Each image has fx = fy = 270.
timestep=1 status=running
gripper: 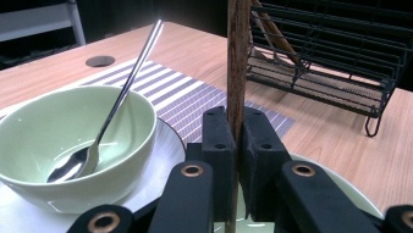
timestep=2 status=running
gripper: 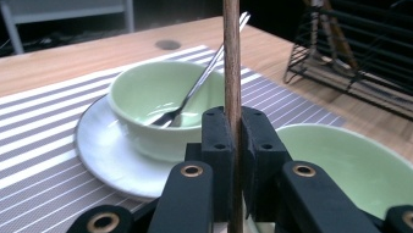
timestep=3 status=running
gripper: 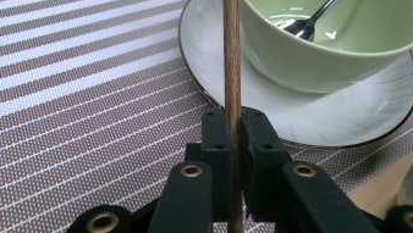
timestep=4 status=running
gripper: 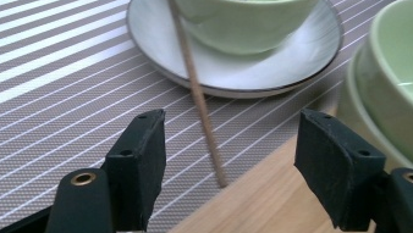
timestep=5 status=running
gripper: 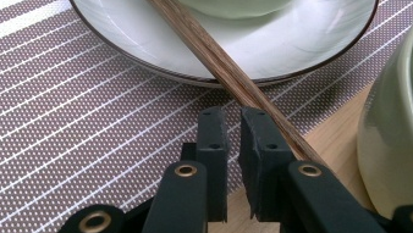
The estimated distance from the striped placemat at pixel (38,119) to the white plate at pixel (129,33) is 6.6 centimeters.
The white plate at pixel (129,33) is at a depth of 14.7 centimeters.
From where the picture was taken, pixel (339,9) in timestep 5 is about 15.8 centimeters away.
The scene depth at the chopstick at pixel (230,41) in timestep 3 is 8.6 centimeters.
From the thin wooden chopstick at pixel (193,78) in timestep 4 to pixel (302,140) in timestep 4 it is 9.7 centimeters.
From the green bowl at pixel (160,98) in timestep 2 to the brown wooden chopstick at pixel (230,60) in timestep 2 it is 22.3 centimeters.
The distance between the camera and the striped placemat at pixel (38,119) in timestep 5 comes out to 13.5 centimeters.
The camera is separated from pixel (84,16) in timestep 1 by 203.0 centimeters.
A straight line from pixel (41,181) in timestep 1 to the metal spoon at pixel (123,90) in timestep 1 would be 10.2 centimeters long.
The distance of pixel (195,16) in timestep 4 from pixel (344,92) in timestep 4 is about 11.0 centimeters.
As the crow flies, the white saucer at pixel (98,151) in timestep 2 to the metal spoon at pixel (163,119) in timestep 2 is 6.9 centimeters.
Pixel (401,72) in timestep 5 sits 8.3 centimeters from the camera.
